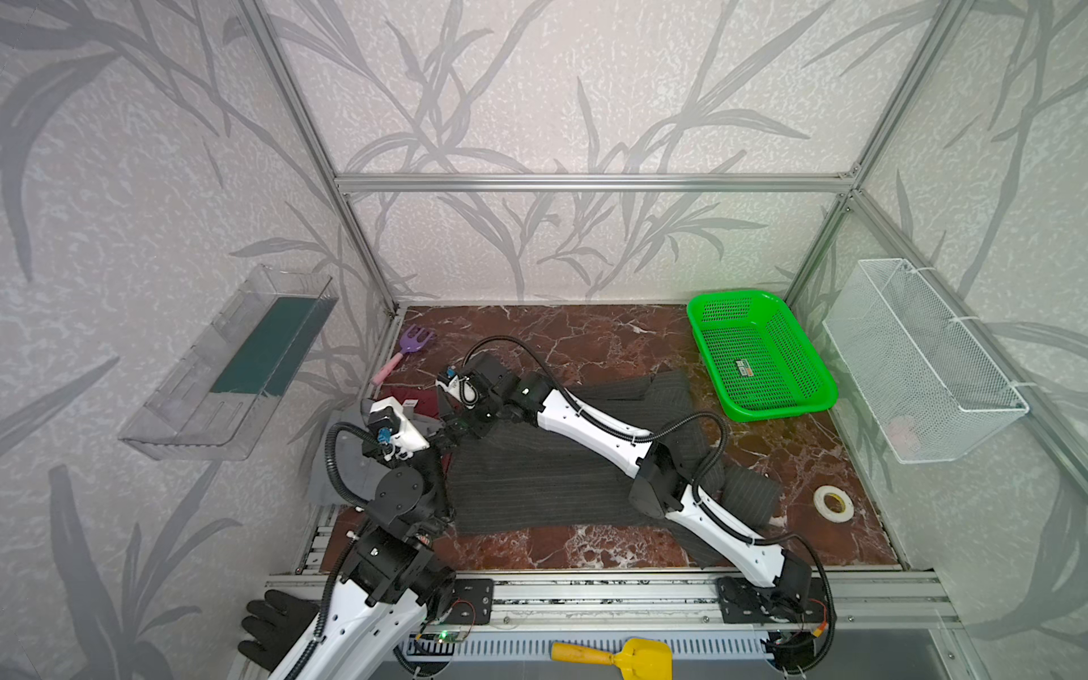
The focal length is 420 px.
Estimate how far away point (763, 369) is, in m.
1.092
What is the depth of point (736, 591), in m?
0.762
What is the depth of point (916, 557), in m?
0.835
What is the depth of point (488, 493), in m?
0.885
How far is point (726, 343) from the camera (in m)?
1.151
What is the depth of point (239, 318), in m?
0.723
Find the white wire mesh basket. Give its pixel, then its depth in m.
(929, 400), 0.779 m
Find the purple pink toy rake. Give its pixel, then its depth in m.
(411, 343), 1.147 m
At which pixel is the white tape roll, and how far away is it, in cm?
(823, 491), 88.4 cm
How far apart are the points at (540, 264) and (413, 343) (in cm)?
41.3
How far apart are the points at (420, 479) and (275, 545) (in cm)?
54.7
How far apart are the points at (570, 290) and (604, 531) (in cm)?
68.6
